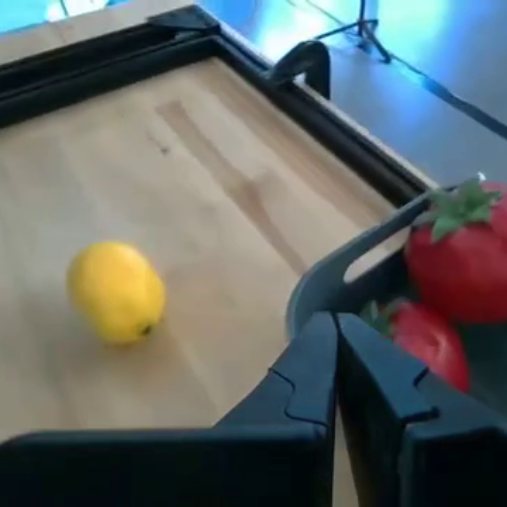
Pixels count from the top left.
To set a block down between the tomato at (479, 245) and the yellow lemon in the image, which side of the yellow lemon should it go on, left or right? right
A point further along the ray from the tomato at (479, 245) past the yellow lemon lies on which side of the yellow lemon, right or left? left
